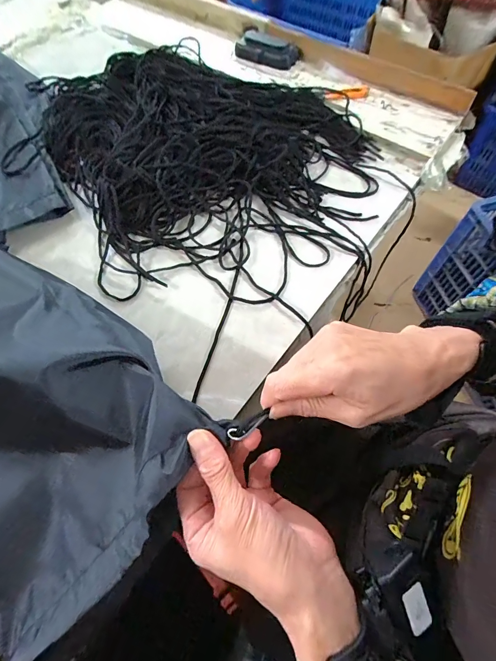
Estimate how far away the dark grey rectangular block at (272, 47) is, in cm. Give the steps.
Edges: (237, 41), (297, 61)
True span ~ 10.9 cm
Span in pixels = sqrt((297 - 237)**2 + (61 - 41)**2) = 63 px
Focal length ~ 340 px
Depth = focal length * true span / span in pixels = 340 * 10.9 / 63 = 58.8 cm
